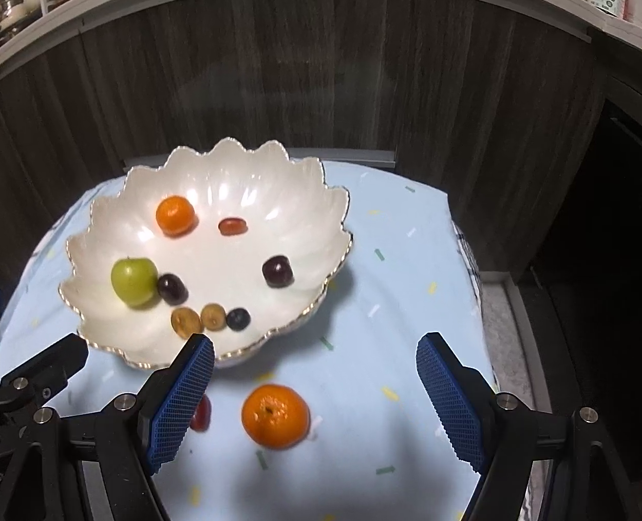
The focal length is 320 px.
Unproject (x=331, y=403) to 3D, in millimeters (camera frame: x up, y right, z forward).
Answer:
(-109, 8, 223)

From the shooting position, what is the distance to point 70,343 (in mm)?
108

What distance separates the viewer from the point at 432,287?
288mm

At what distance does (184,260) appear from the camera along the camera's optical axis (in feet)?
1.032

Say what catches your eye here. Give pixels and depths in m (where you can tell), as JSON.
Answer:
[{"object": "mandarin", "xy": [175, 215], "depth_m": 0.317}, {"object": "green apple", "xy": [133, 282], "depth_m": 0.249}, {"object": "white scalloped bowl", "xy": [115, 216], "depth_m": 0.302}, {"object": "red grape", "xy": [203, 412]}]

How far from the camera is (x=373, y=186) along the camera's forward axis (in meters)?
0.393

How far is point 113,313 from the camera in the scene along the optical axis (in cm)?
25.2

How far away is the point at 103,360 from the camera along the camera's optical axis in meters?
0.238

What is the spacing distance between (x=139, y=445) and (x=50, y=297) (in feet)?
1.150

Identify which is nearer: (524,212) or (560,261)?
(560,261)

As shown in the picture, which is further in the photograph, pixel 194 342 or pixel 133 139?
pixel 133 139

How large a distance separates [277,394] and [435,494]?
0.450 feet

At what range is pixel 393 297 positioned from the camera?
28.4 centimetres

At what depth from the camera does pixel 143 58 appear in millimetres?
406

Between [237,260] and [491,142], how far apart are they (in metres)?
0.504

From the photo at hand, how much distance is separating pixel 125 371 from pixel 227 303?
118 millimetres

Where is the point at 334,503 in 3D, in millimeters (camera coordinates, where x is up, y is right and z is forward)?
(-168, 10, 172)

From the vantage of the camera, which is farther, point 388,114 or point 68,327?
point 388,114
